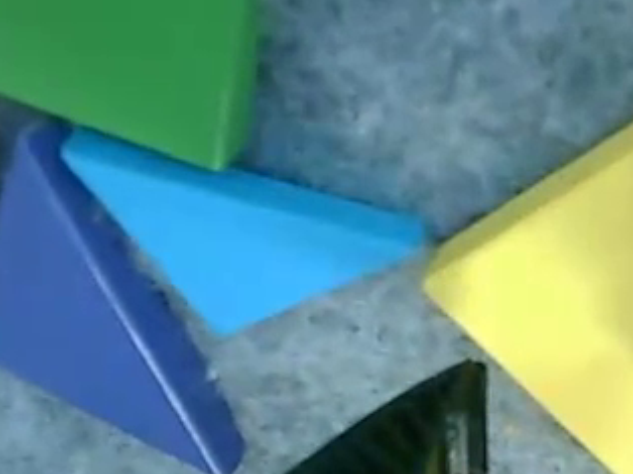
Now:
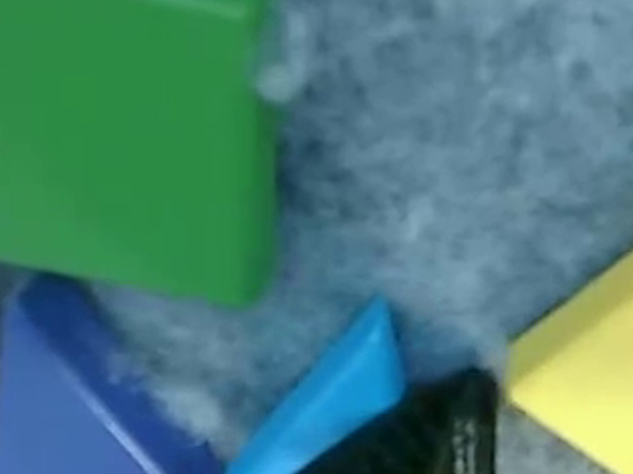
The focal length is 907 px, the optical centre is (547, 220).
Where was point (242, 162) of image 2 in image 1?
[232, 44]
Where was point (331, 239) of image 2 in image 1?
[295, 128]
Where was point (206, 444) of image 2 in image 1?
[164, 295]
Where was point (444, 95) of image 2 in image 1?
[402, 20]
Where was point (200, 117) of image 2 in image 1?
[204, 2]
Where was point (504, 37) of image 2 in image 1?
out of view
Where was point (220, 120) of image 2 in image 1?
[220, 6]
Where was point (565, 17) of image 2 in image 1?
out of view
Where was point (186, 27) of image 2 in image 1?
out of view
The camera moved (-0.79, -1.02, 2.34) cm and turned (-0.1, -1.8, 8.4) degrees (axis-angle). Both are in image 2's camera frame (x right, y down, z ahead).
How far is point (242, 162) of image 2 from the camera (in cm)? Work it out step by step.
In image 1: (232, 44)
Lens distortion: small
Corrected for the turn = (232, 44) rotated by (0.1, 1.8, -8.4) degrees = (241, 90)
Disparity in y = 90 - 162 = -72 px
Pixels from centre = 90 - 220 = -130 px
Depth = (focal length * move down - pixels from centre * move ahead) / disparity = (907 * (-1.02) - (-130) * 2.34) / (-72) = (-925.14 - (-304.2)) / (-72) = -620.94 / (-72) = 8.6 cm
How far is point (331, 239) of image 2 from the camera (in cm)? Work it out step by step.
In image 1: (295, 128)
Lens distortion: small
Corrected for the turn = (295, 128) rotated by (0.1, 1.8, -8.4) degrees = (315, 163)
Disparity in y = 163 - 239 = -76 px
Pixels from centre = 163 - 220 = -57 px
Depth = (focal length * move down - pixels from centre * move ahead) / disparity = (907 * (-1.02) - (-57) * 2.34) / (-76) = (-925.14 - (-133.38)) / (-76) = -791.76 / (-76) = 10.4 cm
